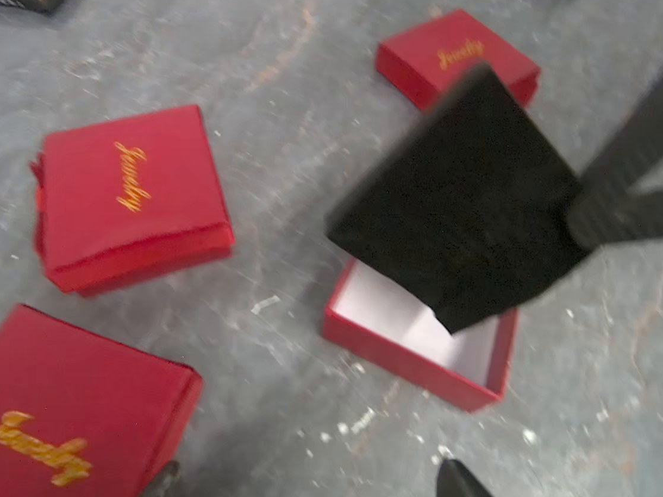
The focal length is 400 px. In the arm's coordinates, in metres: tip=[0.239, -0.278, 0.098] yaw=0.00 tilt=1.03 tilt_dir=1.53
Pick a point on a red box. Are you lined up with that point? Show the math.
Red box: at (133, 222)
Spot straight below the gripper: (296, 494)
Offset right in the image ~ -0.081 m
Offset up in the image ~ 0.105 m
Image right, in the arm's axes = (cos(yaw), sin(yaw)) = (cos(0.00), sin(0.00)) = (1.000, 0.000)
Image up, in the arm's axes = (-sin(yaw), cos(yaw)) = (0.000, 1.000)
Move = offset right * image right + offset up * image up = -0.081 * (1.000, 0.000) + 0.105 * (0.000, 1.000) = (-0.081, 0.105) m
Goal = tip + move = (0.239, -0.278) + (-0.081, 0.105) = (0.158, -0.173) m
Distance to move = sqrt((-0.081)**2 + 0.105**2) = 0.133 m
Lined up (within 0.02 m)? 0.133 >= 0.02, so no
